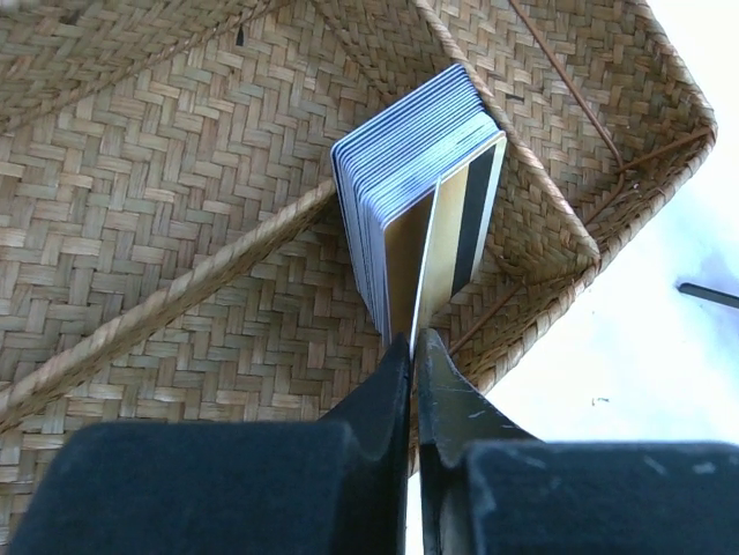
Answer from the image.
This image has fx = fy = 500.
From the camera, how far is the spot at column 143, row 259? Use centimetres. Somewhere near 17.3 cm.
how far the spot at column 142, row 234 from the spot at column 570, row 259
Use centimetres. About 14.8 cm.
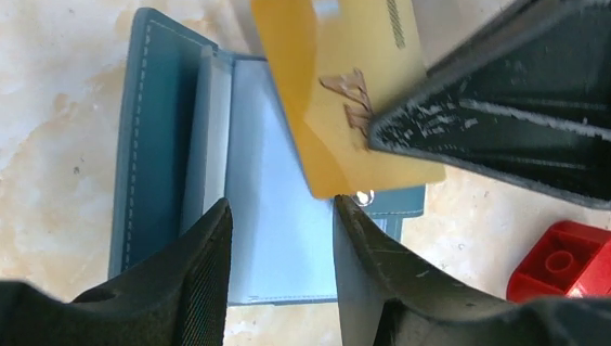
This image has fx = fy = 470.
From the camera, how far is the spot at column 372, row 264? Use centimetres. Somewhere near 9.3 cm.
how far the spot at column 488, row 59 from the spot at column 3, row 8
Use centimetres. About 16.6 cm.
